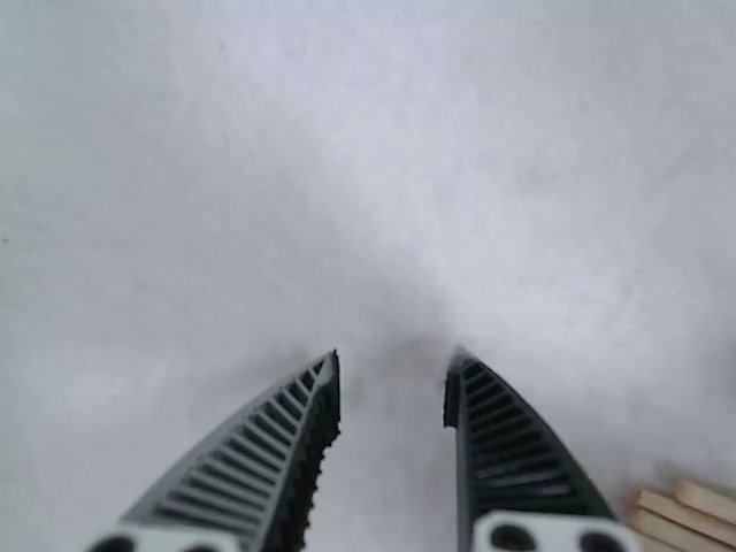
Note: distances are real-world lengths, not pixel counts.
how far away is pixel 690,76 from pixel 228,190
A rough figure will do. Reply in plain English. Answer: Straight-line distance, pixel 228,190 to pixel 690,76: 0.09 m.
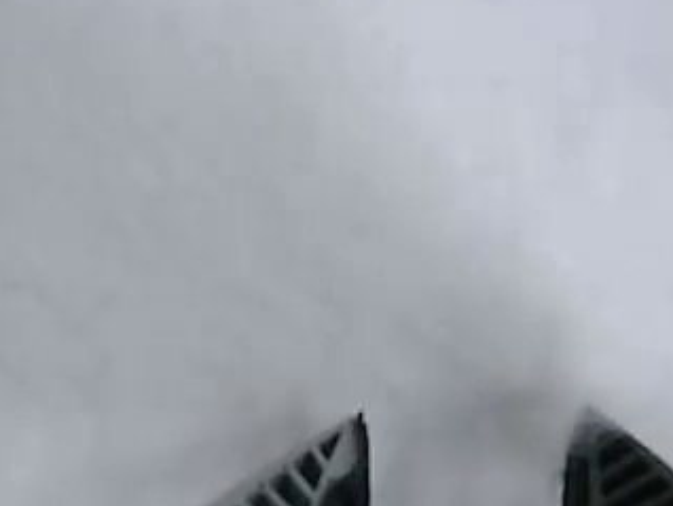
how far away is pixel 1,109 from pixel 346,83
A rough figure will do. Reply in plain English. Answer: Straight-line distance, pixel 346,83 to pixel 1,109: 0.04 m.
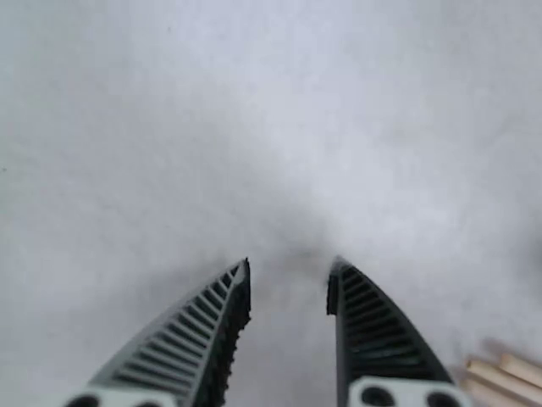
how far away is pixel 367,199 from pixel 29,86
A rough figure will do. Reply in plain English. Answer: Straight-line distance, pixel 29,86 to pixel 367,199: 0.10 m.
